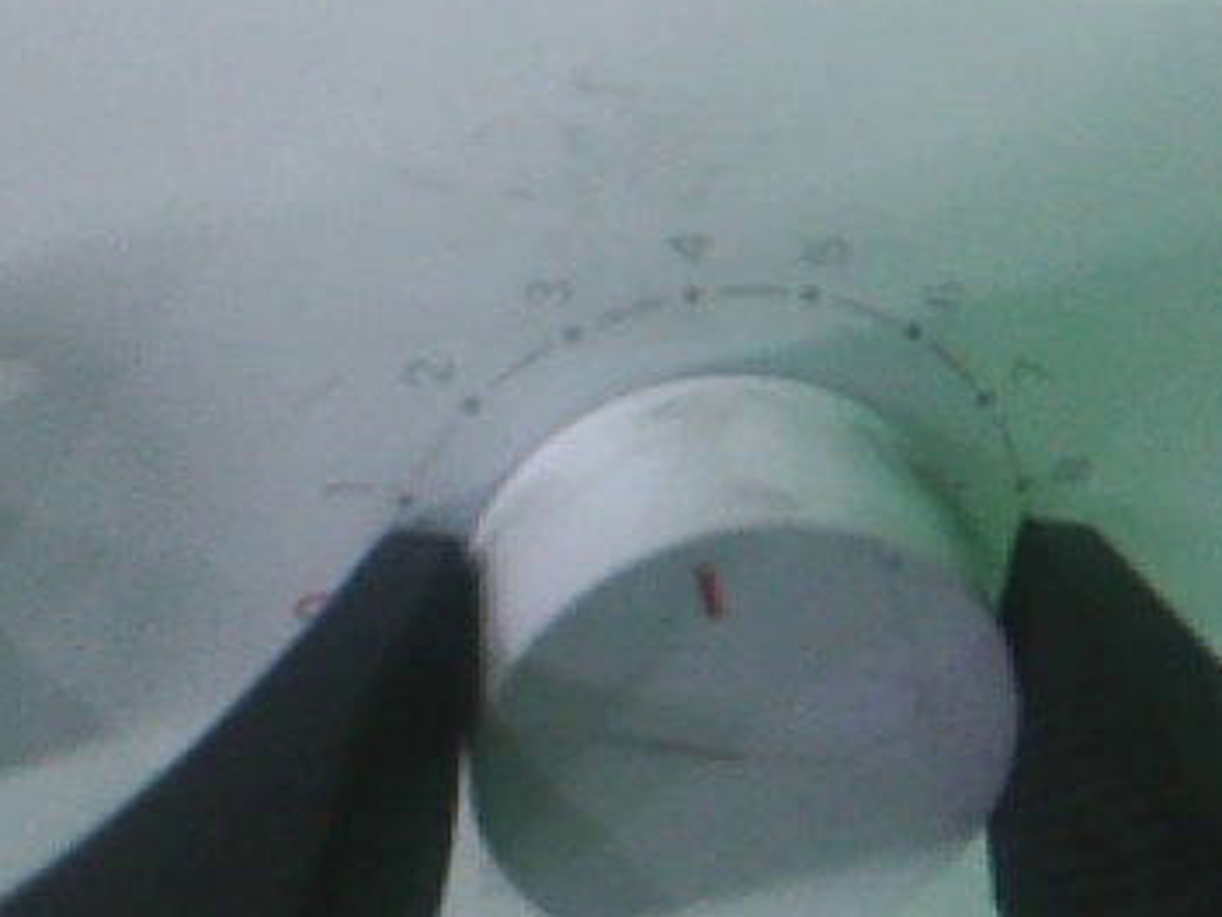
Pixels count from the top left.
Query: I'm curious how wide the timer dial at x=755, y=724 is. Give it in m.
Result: It's about 0.031m across.
